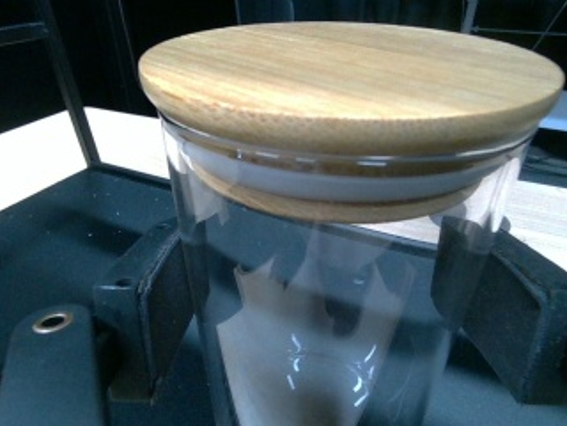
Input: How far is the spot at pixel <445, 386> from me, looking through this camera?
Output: 6.9in
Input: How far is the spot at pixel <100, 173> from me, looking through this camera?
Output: 14.2in
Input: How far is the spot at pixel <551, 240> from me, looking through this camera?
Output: 11.3in
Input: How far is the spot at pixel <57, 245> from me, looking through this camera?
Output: 10.6in
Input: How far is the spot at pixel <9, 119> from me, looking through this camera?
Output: 45.6in
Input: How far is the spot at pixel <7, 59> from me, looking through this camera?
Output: 45.0in
